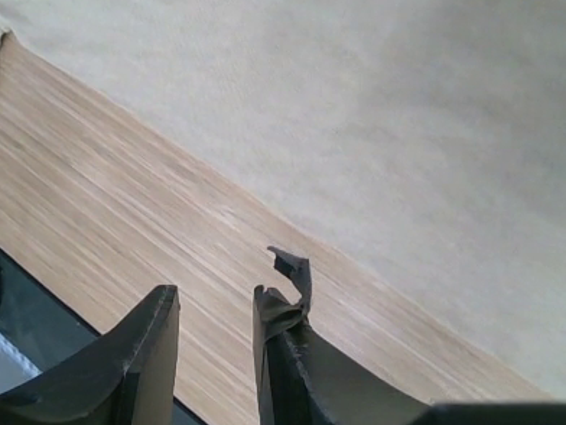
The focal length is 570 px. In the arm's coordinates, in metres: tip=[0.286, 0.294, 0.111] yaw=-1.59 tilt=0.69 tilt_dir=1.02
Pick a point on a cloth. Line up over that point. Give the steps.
Cloth: at (435, 70)
Spot straight below the gripper: (363, 171)
Offset right in the picture ≈ 0.020 m
Offset up in the picture ≈ 0.042 m
Picture right, in the arm's axes = (cos(yaw), sin(yaw)) = (cos(-1.59), sin(-1.59)) = (-0.019, -1.000)
Picture up, in the arm's axes = (-sin(yaw), cos(yaw)) = (1.000, -0.019)
Move = offset right · picture right + offset up · picture up = 0.020 · (-0.019, -1.000) + 0.042 · (1.000, -0.019) = (0.042, -0.021) m
Target = tip + move = (0.286, 0.294) + (0.042, -0.021) = (0.328, 0.273) m
Length of the move = √(0.042² + (-0.021)²) = 0.047 m
Lined up to begin with (within 0.02 m)? 0.047 ≥ 0.02, so no
